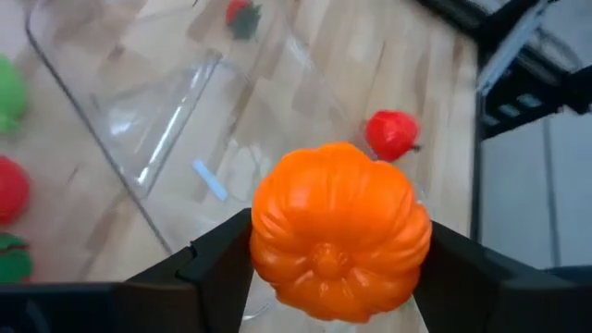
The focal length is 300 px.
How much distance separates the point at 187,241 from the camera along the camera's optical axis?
0.823 feet

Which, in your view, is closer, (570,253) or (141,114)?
(141,114)

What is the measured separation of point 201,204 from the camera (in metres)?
0.264

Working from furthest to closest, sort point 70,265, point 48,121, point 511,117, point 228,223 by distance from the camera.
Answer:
point 511,117, point 48,121, point 70,265, point 228,223

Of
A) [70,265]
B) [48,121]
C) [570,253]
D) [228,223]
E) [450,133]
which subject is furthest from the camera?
[570,253]

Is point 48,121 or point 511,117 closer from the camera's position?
point 48,121

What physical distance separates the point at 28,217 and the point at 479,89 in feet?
1.889

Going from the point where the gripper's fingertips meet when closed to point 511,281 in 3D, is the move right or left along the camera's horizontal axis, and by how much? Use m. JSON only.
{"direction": "right", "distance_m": 0.032}

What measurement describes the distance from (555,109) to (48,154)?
776 millimetres

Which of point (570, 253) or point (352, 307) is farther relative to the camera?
point (570, 253)

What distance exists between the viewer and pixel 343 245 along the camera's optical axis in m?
0.081

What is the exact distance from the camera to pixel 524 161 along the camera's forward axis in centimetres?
187.6

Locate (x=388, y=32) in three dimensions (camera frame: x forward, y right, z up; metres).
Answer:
(0.436, 0.132, 0.200)

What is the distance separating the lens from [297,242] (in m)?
0.082

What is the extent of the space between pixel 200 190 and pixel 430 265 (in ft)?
0.733

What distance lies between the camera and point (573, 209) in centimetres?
194.2

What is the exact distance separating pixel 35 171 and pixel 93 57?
11.0cm

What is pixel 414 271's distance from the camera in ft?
0.270

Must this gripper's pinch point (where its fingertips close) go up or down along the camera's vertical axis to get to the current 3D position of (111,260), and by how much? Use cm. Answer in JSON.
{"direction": "down", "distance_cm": 5.0}

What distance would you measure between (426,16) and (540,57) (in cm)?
23.7

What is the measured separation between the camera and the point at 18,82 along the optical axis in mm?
209

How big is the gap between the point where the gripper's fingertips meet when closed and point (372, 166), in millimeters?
33

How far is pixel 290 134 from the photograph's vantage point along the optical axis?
32.1 centimetres

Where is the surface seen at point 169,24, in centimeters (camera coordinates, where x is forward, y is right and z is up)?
(30.2, -13.1, 14.7)

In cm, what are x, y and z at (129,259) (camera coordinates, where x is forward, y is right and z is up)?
(23.0, -13.1, -7.0)

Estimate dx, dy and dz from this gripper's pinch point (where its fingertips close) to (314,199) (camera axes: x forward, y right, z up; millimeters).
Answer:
(-31, -6, 11)

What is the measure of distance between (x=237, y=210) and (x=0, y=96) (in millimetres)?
183
